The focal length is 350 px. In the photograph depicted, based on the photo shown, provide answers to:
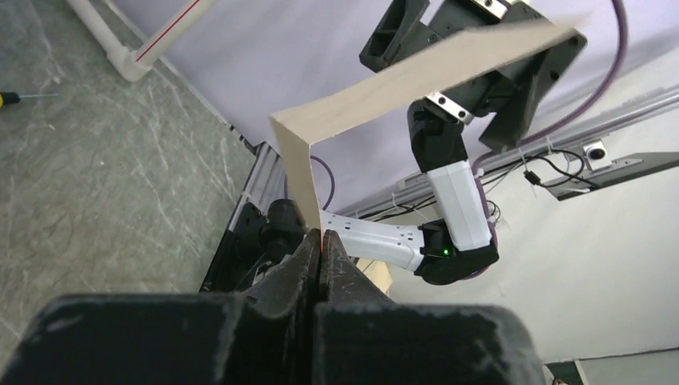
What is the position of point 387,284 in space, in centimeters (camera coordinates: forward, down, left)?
(104.4, 27.0, -14.6)

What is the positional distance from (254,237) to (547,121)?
0.70 m

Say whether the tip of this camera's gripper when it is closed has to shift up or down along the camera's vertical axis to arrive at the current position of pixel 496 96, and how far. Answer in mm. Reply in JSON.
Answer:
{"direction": "up", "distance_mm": 99}

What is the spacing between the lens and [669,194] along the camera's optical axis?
1.06 m

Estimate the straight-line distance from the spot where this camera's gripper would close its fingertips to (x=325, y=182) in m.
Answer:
0.73

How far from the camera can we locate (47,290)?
1.202 ft

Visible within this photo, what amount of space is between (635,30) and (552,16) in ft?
0.56

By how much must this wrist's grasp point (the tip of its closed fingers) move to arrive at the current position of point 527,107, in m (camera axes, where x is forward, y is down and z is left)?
(0.074, -0.074, -0.129)

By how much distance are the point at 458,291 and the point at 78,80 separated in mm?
1550

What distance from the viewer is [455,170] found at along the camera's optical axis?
0.41 metres

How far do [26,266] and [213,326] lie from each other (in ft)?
1.50

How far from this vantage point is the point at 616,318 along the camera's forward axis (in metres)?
1.68

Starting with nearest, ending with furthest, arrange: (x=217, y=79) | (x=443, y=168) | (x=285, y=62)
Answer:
(x=443, y=168), (x=285, y=62), (x=217, y=79)

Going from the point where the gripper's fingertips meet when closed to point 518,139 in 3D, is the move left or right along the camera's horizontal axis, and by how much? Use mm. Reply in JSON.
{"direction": "right", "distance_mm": 116}

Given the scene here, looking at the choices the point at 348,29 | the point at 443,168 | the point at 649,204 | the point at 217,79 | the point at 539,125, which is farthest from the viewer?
the point at 649,204

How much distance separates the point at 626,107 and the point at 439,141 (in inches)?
21.34

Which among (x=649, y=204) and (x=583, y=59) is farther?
(x=649, y=204)

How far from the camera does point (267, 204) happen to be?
0.74m

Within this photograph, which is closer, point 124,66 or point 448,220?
point 448,220

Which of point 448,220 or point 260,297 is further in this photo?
point 448,220

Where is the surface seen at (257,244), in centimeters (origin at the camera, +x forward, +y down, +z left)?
(58.7, 8.4, 13.8)

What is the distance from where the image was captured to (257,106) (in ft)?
2.46

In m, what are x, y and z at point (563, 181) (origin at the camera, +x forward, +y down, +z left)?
(0.634, -0.024, -0.415)

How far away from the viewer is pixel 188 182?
0.58m

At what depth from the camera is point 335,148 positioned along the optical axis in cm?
80.2

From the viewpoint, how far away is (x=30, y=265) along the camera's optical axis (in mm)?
362

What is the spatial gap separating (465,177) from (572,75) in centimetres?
49.6
